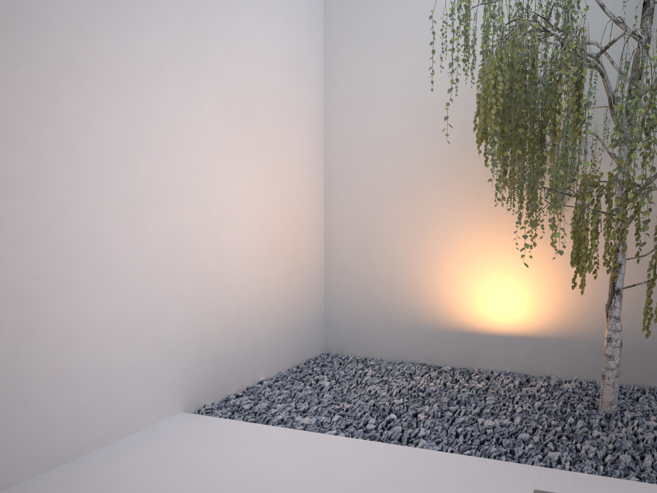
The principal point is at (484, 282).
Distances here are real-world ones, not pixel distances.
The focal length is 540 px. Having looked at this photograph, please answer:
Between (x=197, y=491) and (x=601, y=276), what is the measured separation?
107 inches

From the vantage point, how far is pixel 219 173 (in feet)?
10.7

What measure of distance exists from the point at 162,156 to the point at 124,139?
0.75ft

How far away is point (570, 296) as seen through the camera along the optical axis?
3895mm

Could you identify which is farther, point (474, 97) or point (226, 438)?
point (474, 97)

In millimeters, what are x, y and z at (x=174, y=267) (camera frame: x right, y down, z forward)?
(-1704, -87, 3005)

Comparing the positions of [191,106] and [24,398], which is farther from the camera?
[191,106]

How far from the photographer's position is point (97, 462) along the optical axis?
98.8 inches

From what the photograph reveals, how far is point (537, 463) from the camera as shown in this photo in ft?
8.65

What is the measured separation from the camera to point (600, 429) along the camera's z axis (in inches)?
122

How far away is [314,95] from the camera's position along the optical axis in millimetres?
4135

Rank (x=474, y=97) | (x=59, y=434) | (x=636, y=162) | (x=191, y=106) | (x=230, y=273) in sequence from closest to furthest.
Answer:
(x=59, y=434), (x=191, y=106), (x=230, y=273), (x=636, y=162), (x=474, y=97)

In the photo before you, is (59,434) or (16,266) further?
(59,434)

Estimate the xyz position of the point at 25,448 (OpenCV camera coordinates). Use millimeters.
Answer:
(-1946, 713, 2326)

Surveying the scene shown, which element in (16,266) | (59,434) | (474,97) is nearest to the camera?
(16,266)

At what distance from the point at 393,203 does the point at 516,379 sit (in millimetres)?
1654

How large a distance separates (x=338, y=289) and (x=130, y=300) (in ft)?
5.86

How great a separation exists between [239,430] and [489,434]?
1349 mm

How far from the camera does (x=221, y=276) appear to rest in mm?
3349

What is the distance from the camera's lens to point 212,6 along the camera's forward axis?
123 inches

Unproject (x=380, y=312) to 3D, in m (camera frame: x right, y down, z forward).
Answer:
(-0.80, 0.24, 4.35)

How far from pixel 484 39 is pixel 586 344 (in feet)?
7.21

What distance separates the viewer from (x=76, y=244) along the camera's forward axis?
247 cm
